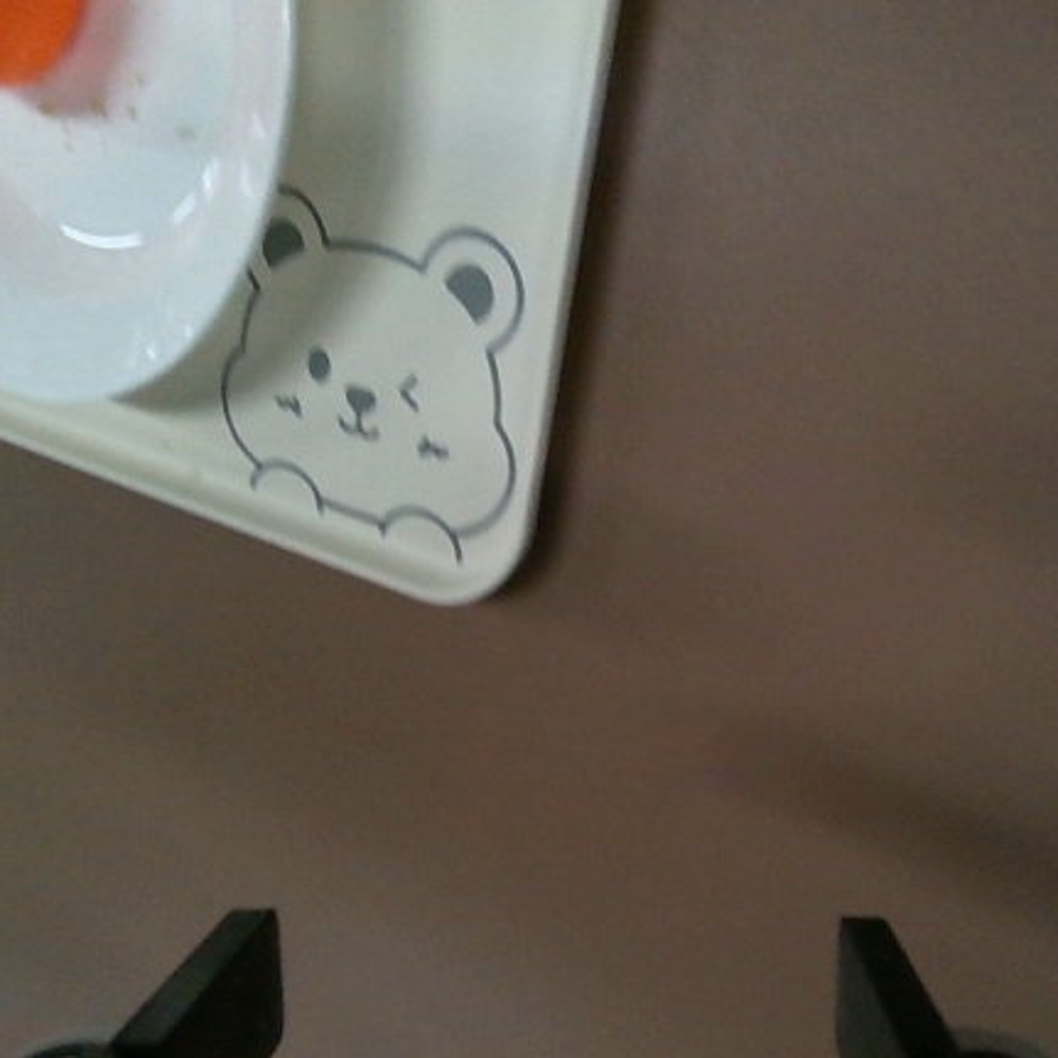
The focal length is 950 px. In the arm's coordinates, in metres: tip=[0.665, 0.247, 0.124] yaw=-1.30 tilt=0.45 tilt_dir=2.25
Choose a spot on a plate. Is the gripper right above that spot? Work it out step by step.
Plate: at (62, 227)
Going straight down, the gripper lands at: (756, 695)
Offset right in the picture: about -0.238 m
Offset up in the picture: about 0.133 m
Picture right, in the arm's axes = (cos(yaw), sin(yaw)) = (cos(-1.30), sin(-1.30)) = (0.267, -0.964)
Picture up, in the arm's axes = (-sin(yaw), cos(yaw)) = (0.964, 0.267)
Move = offset right * picture right + offset up * picture up = -0.238 * (0.267, -0.964) + 0.133 * (0.964, 0.267) = (0.065, 0.265) m
New position = tip + move = (0.665, 0.247) + (0.065, 0.265) = (0.730, 0.512) m
Distance to move = sqrt(0.065^2 + 0.265^2) = 0.273 m
Lined up (within 0.02 m)? 0.273 >= 0.02, so no
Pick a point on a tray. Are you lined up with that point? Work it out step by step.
Tray: at (357, 418)
Going straight down, the gripper lands at: (756, 695)
Offset right in the picture: about -0.127 m
Offset up in the picture: about 0.073 m
Picture right, in the arm's axes = (cos(yaw), sin(yaw)) = (cos(-1.30), sin(-1.30)) = (0.267, -0.964)
Picture up, in the arm's axes = (-sin(yaw), cos(yaw)) = (0.964, 0.267)
Move = offset right * picture right + offset up * picture up = -0.127 * (0.267, -0.964) + 0.073 * (0.964, 0.267) = (0.036, 0.142) m
New position = tip + move = (0.665, 0.247) + (0.036, 0.142) = (0.701, 0.389) m
Distance to move = sqrt(0.036^2 + 0.142^2) = 0.146 m
Lined up (within 0.02 m)? 0.146 >= 0.02, so no
